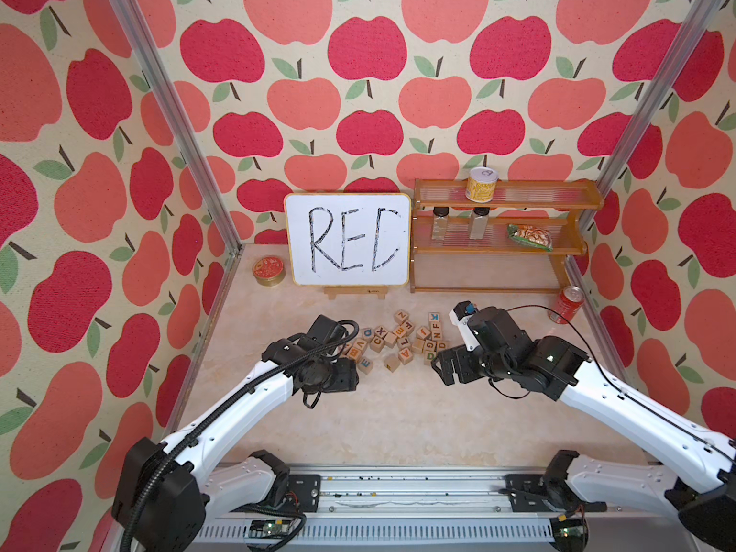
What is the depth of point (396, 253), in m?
1.011
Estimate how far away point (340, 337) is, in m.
0.663
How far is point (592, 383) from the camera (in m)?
0.478
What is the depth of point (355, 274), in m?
1.036
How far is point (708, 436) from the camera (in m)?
0.420
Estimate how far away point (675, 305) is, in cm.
80.5
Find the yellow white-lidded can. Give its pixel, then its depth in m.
(478, 191), 0.903 m
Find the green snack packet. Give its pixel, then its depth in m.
(539, 237), 0.962 m
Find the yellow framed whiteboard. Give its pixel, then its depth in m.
(337, 239), 0.993 m
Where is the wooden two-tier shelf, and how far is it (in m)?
(525, 239), 0.972 m
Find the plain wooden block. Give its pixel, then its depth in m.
(393, 361), 0.941 m
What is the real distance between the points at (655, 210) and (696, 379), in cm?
39.9
